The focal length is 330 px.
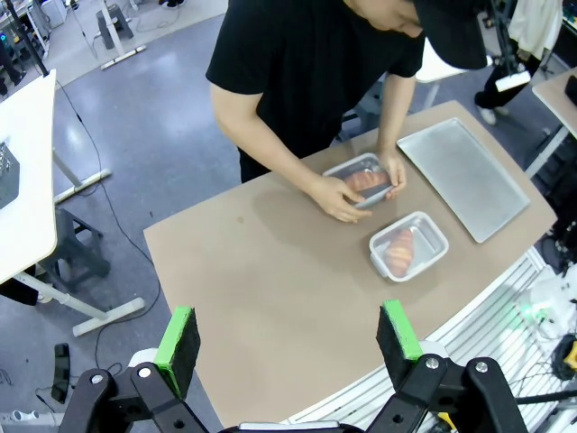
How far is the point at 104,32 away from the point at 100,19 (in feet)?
0.567

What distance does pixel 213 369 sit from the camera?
68.4 centimetres

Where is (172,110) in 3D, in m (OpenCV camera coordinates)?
(-0.882, -0.845, 2.294)

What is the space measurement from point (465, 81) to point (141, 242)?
9.566 ft

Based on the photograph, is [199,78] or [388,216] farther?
[199,78]

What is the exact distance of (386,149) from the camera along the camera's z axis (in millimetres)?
885

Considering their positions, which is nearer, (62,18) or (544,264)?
(544,264)

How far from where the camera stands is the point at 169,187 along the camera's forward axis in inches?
77.06

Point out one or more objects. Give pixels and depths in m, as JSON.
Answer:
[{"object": "perforated tray", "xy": [462, 176], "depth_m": 0.926}]

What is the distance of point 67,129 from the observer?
228.2 cm

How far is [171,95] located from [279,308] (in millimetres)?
2230

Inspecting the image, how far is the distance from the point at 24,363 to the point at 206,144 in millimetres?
1902

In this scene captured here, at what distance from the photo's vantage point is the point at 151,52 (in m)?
2.741

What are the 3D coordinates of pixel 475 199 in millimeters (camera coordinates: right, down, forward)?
(572, -66, 887)

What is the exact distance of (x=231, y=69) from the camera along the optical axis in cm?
57.7

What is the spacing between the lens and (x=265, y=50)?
1.799ft

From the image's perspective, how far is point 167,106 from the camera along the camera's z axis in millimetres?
2315

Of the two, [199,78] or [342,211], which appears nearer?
[342,211]
